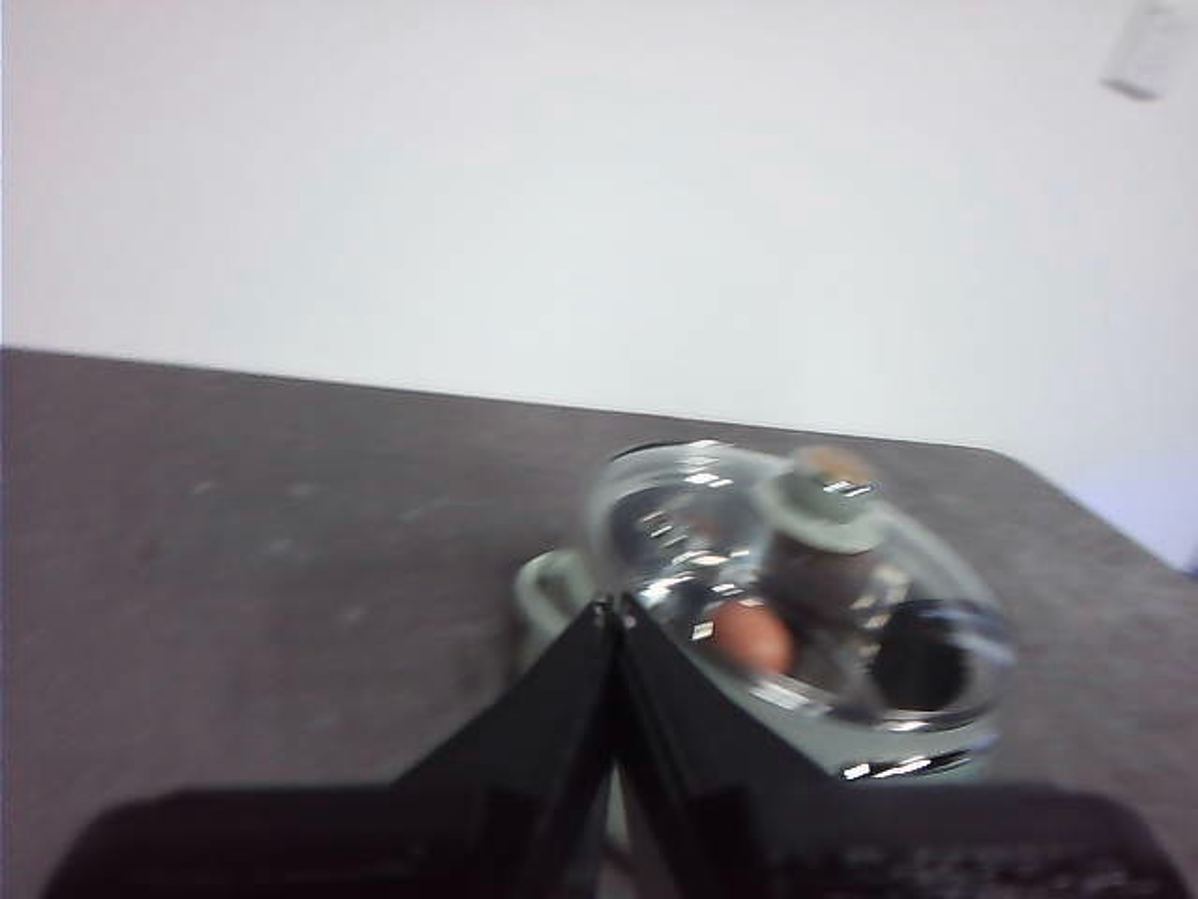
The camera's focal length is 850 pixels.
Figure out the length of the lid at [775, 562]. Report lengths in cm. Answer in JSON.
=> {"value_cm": 23.0}
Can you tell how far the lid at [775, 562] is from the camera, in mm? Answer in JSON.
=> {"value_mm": 462}
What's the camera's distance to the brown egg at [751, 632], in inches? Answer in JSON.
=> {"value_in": 19.1}
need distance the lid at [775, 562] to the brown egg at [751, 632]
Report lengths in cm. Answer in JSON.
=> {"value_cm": 5.0}
